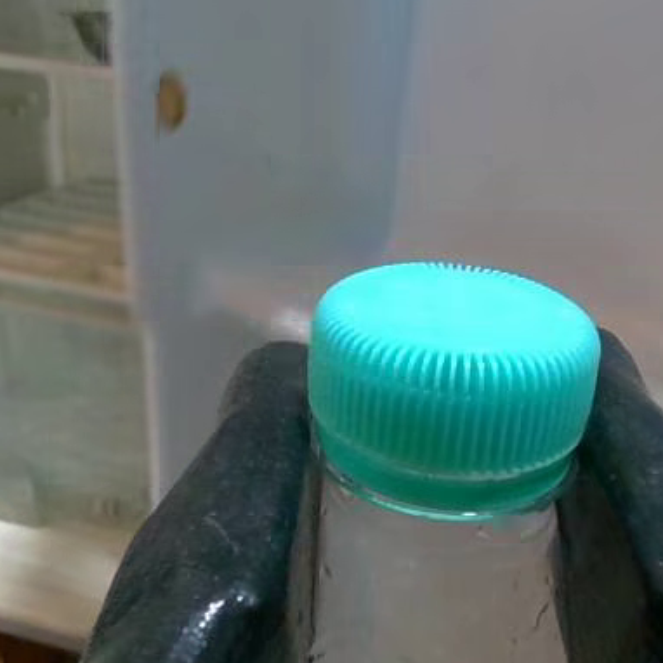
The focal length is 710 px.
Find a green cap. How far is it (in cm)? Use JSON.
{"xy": [453, 374], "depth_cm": 6.2}
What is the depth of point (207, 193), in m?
0.209
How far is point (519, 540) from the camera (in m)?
0.072
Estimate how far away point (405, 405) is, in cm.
6.3
